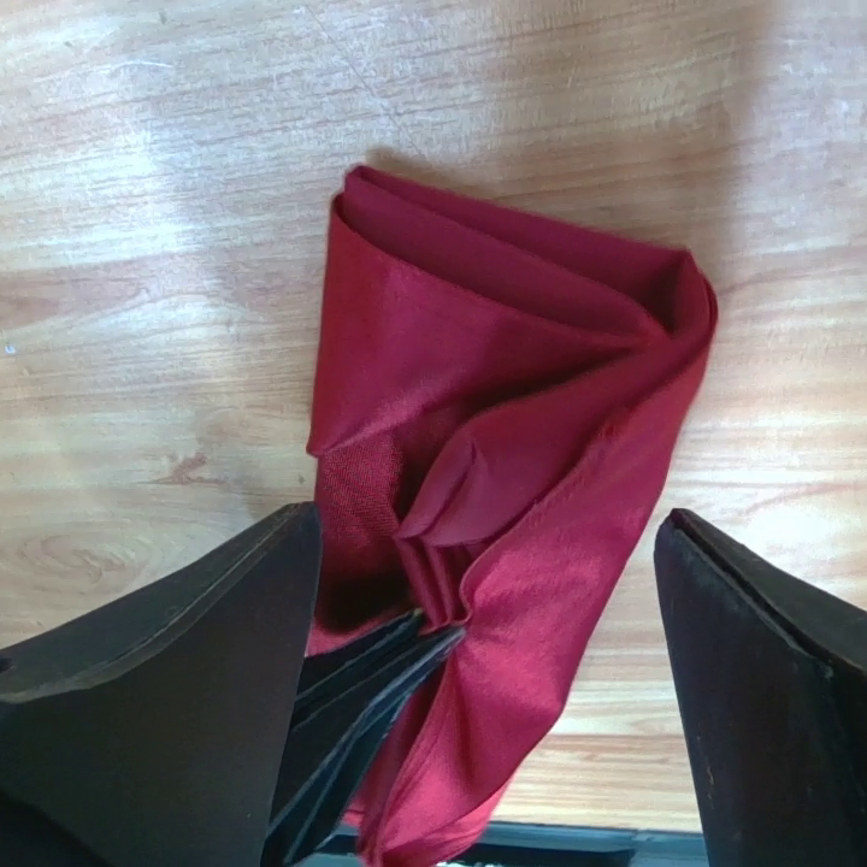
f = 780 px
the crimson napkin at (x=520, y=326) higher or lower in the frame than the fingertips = higher
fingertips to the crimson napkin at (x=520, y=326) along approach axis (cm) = 5.2
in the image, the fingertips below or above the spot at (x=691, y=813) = above
